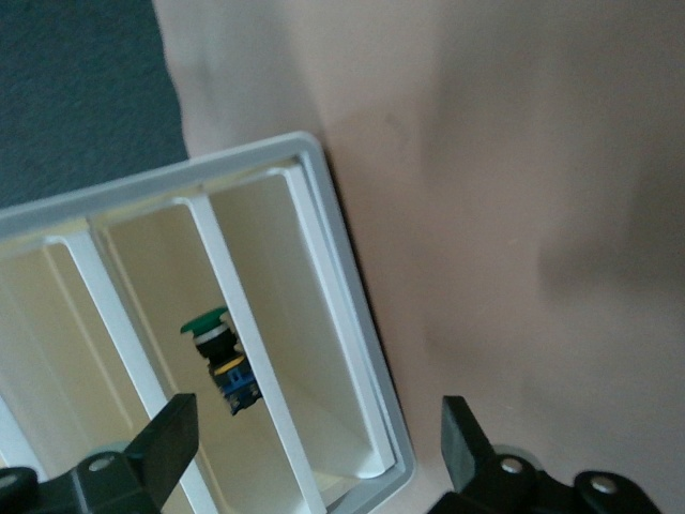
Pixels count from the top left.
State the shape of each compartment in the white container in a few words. Long and roughly rectangular
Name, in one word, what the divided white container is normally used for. Storage
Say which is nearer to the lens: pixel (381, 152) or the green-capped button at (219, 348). pixel (381, 152)
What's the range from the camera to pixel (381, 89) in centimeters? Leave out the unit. 21.3
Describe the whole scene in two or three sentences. A white container split into long compartments sits on a pale, pinkish-beige surface, with a dark teal area in the upper left corner. One compartment holds a push-button-like component with a green cap and a black and blue body, while the other visible compartments look empty. Two black gripper fingers reach in from the bottom edge of the view.
